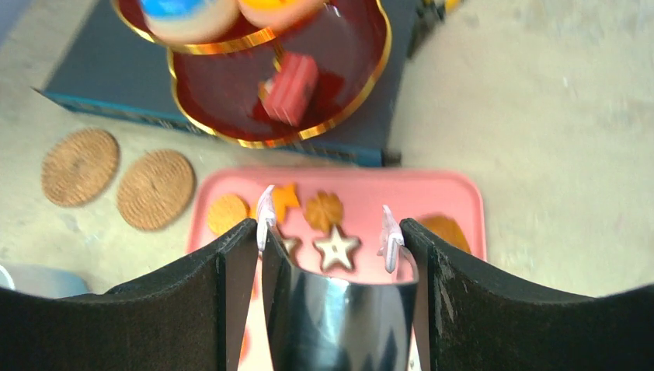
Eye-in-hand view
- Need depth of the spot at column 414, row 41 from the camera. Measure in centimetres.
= 40.5
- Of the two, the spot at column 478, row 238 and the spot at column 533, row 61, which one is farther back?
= spot at column 533, row 61
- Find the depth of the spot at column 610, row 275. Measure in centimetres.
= 30.0
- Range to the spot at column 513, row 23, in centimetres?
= 40.7
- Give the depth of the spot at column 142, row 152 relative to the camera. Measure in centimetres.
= 43.1
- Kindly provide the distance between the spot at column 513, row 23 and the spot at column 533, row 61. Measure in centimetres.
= 6.0
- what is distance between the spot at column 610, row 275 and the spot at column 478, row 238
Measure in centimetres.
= 11.9
